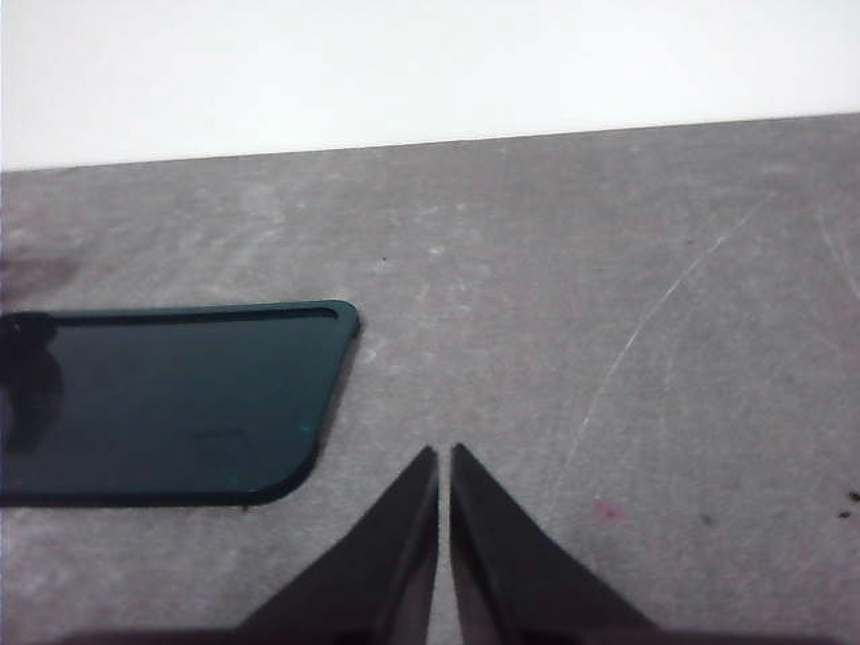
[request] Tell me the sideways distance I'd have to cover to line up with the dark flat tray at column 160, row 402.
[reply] left: 155mm
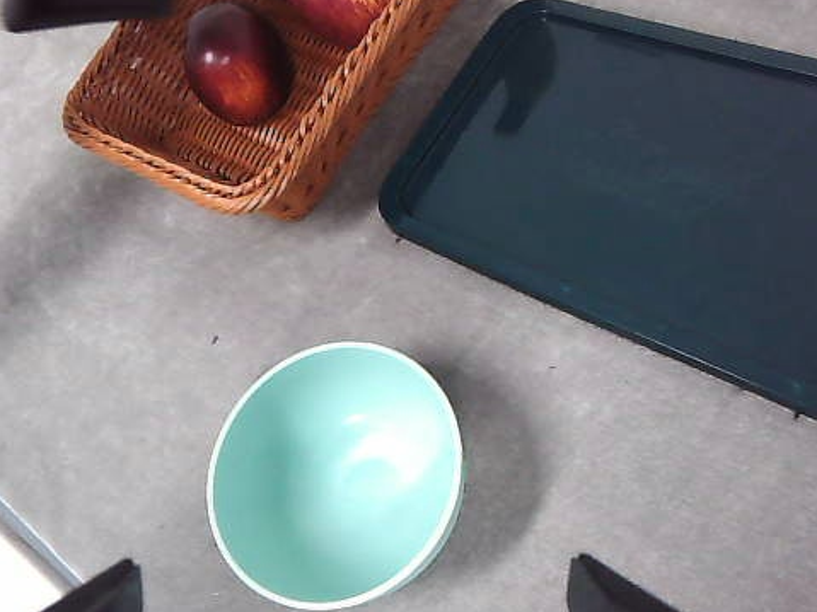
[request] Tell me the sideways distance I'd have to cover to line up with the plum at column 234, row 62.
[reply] left: 70mm
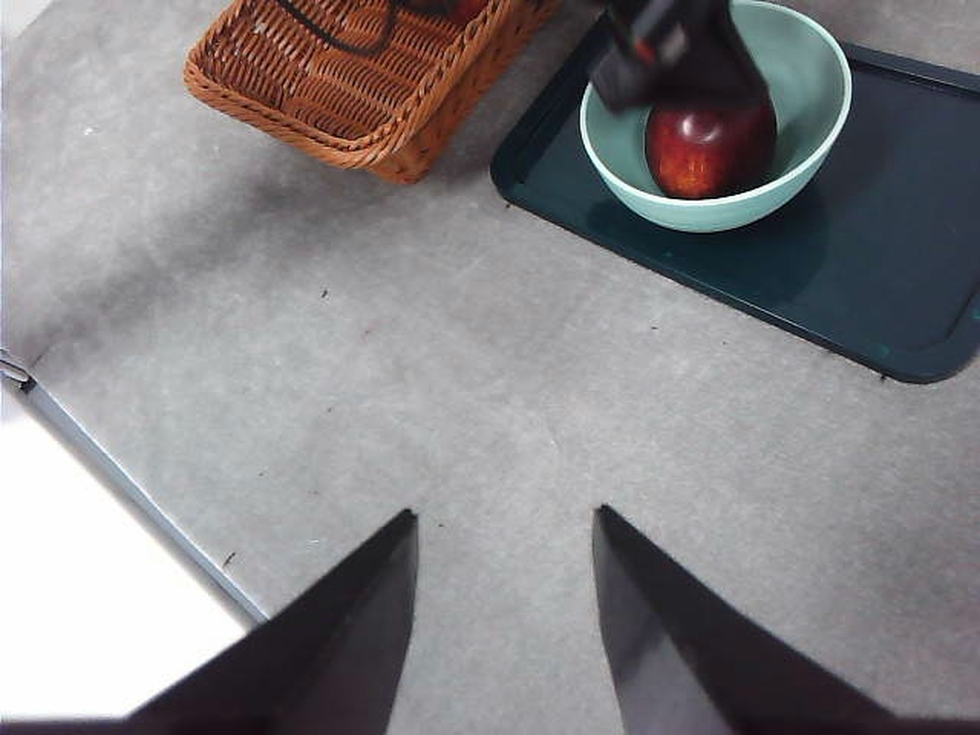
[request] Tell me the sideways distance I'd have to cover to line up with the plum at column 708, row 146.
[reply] right: 93mm
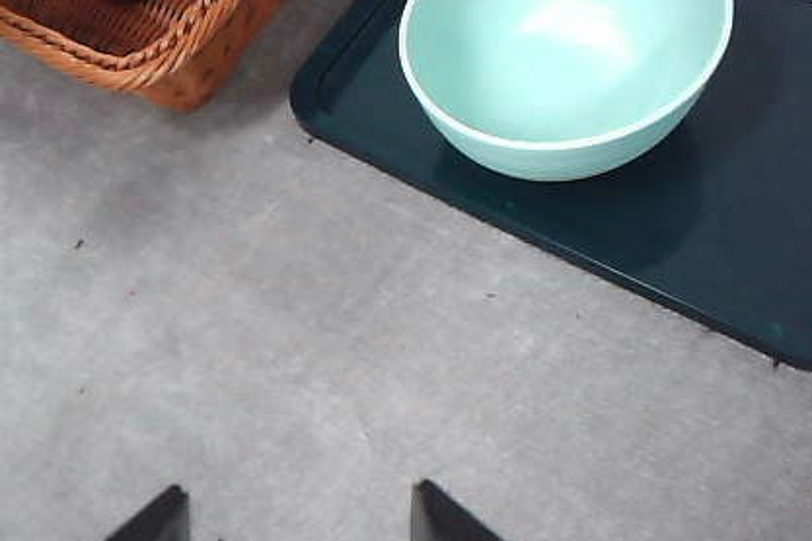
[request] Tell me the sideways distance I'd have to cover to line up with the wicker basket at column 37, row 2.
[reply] left: 145mm
